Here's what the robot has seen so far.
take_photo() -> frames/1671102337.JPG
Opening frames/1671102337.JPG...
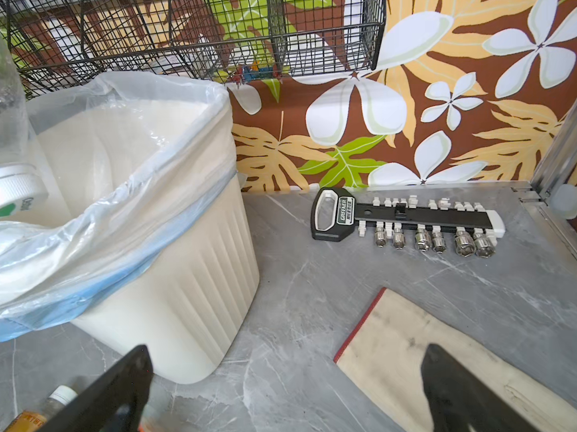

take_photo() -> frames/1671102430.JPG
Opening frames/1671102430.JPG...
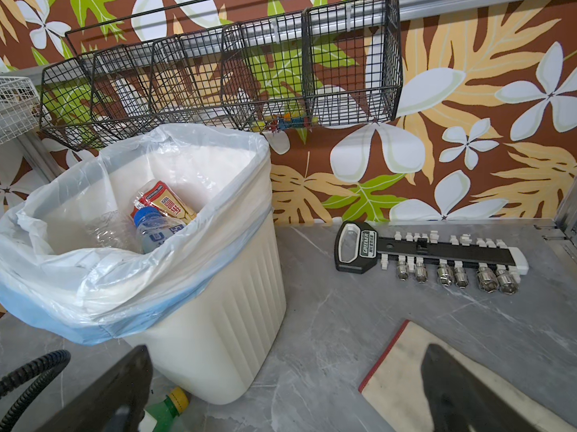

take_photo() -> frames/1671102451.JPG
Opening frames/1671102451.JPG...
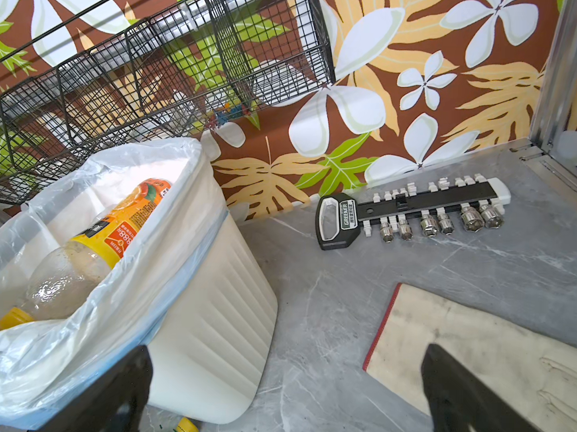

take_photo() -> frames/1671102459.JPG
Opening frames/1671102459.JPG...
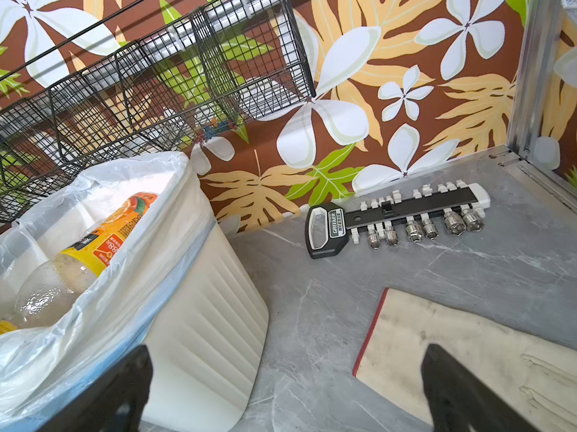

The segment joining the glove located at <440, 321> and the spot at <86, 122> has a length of 65.5 cm.
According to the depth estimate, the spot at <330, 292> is 45.9 cm from the camera.
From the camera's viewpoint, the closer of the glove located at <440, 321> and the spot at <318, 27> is the glove located at <440, 321>.
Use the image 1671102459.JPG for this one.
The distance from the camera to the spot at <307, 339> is 41.9 cm.
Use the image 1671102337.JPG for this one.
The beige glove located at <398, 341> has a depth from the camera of 35.6 cm.
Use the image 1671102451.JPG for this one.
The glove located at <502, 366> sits 30.3 cm from the camera.
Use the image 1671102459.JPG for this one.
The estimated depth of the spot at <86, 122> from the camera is 48.6 cm.
